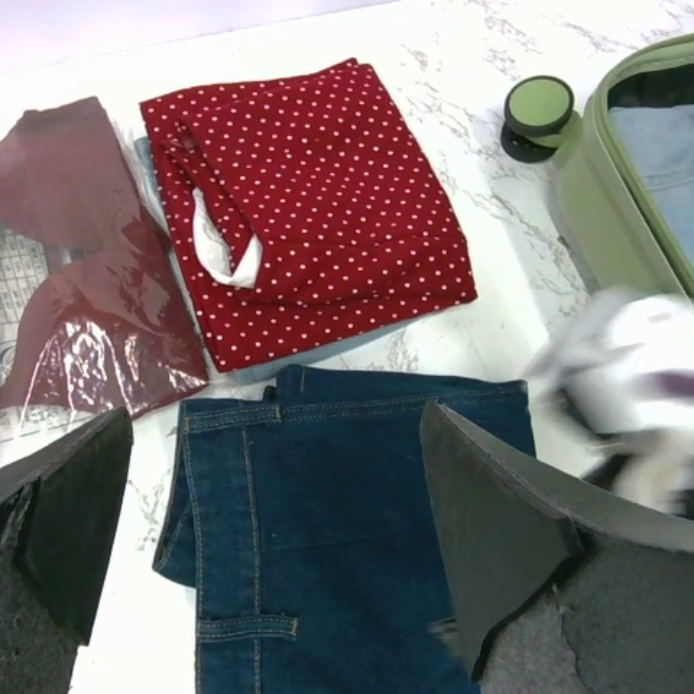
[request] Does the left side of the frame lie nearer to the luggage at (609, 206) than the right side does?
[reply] no
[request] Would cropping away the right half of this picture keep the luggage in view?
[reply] no
